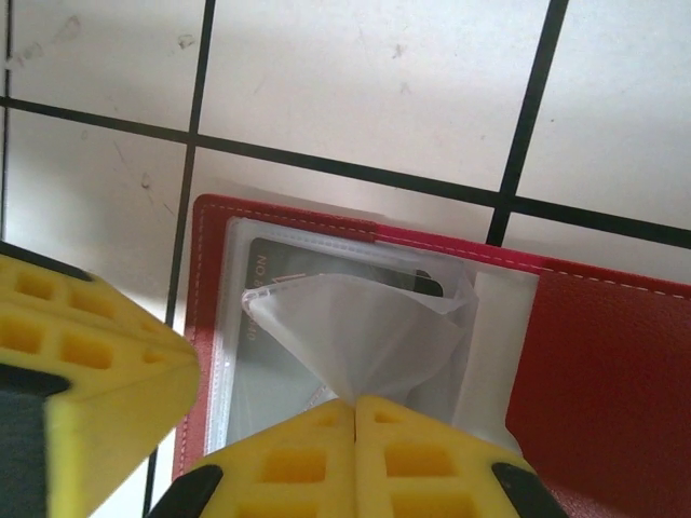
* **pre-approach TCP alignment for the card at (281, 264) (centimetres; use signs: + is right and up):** (-2.1, +1.6)
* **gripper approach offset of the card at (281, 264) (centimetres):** 4.4
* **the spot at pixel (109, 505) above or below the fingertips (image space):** below
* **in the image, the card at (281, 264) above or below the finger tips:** above
